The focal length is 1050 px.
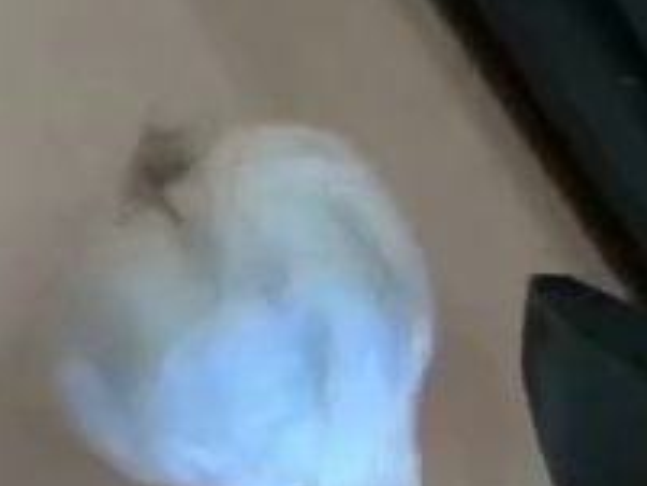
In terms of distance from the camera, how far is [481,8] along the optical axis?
0.155m

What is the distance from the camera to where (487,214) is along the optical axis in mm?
165

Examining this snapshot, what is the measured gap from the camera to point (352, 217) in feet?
0.405

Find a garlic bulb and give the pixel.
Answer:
[255,342]

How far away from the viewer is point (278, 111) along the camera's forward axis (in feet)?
0.531

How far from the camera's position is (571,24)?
155mm

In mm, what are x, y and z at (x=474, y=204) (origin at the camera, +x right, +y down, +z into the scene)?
(22, -6, 165)

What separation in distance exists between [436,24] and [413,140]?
0.73 inches

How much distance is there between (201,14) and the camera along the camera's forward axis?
0.161m

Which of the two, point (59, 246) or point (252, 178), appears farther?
point (59, 246)

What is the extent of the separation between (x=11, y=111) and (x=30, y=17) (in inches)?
0.60

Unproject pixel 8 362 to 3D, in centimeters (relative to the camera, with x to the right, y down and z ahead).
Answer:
(-4.7, 1.8, 15.4)

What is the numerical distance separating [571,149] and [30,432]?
0.301ft

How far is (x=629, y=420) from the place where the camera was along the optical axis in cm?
9.3

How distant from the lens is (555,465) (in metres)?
0.107
